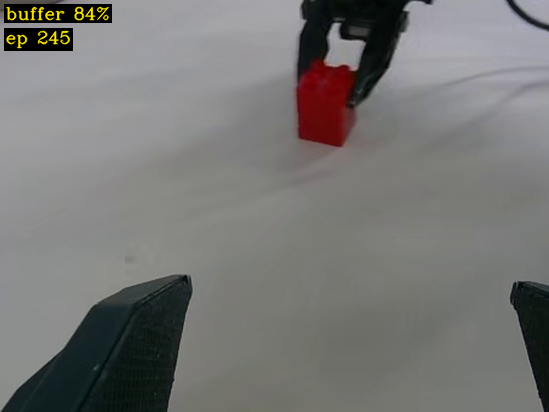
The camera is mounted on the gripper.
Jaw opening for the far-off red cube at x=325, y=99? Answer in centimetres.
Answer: 3.4 cm
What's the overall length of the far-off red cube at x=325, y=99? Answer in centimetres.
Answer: 5.4 cm
